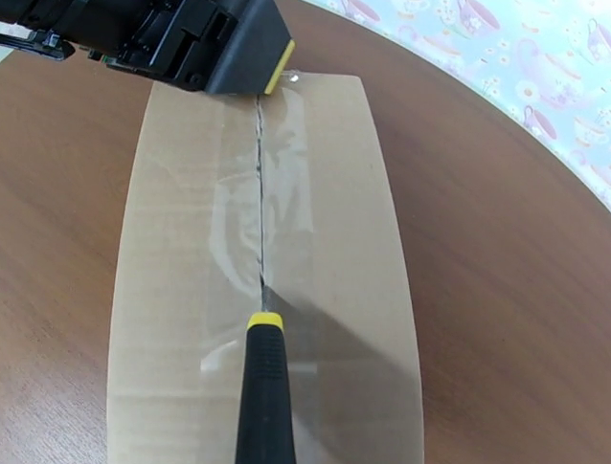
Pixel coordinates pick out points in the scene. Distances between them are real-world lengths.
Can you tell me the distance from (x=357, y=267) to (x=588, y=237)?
0.46 metres

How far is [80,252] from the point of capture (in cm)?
33.4

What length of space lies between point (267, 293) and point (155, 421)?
0.07 metres

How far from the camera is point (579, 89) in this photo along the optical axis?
0.43 meters

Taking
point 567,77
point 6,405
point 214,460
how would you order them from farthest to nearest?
point 567,77 > point 6,405 > point 214,460

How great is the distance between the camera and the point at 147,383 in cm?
13.6

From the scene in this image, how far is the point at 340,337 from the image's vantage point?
0.15 metres

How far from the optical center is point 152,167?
0.18 m

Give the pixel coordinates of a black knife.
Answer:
[263, 414]

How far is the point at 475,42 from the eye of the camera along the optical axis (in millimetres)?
487

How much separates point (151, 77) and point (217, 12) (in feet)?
0.14

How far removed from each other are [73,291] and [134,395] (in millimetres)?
234

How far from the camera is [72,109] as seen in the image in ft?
1.32

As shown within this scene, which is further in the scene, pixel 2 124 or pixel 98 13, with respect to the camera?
pixel 2 124

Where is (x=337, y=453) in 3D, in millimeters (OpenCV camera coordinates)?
(13, 81, 132)

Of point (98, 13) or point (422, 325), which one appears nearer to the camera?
point (98, 13)

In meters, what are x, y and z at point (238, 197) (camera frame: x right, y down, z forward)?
(-0.030, -0.016, 0.181)

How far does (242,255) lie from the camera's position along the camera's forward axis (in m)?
0.17
